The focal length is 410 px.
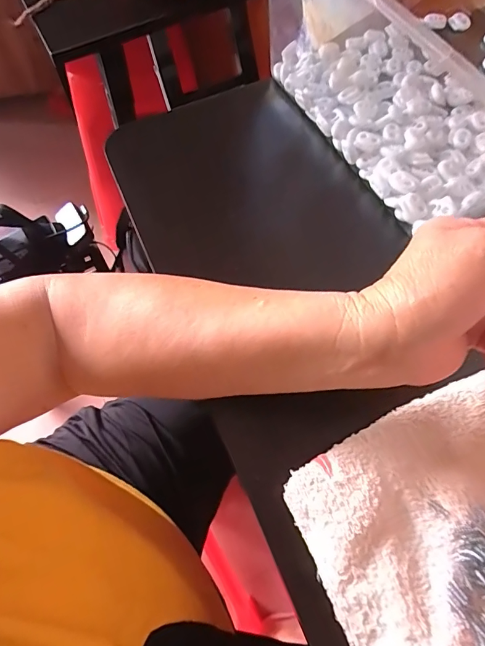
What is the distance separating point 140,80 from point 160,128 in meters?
0.45

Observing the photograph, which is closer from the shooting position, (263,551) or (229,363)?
(229,363)

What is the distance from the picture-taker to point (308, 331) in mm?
233

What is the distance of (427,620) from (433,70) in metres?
0.47

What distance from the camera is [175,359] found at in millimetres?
250

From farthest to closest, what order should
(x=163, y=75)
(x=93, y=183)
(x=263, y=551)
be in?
(x=93, y=183) > (x=263, y=551) > (x=163, y=75)

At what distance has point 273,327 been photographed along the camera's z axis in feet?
0.78

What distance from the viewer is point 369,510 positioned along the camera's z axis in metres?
0.25

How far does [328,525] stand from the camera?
0.25 metres

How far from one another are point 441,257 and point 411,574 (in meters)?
0.18

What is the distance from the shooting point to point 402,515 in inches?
10.34

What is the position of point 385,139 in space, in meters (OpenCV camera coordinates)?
(0.126, -0.166, 0.387)

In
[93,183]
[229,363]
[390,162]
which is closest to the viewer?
[229,363]

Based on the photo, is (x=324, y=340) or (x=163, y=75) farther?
(x=163, y=75)

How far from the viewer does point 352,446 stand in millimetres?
272

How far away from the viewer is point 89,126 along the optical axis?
3.044ft

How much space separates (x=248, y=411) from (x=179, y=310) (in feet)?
0.79

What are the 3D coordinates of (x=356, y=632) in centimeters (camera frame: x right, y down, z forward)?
(6.0, 16.9, 23.9)

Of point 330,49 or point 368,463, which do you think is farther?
point 330,49

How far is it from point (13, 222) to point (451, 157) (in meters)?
0.74

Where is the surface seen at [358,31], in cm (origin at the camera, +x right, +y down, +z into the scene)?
(12.4, -31.8, 46.2)

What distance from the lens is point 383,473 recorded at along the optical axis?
0.27 meters

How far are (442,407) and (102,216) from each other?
1075 millimetres
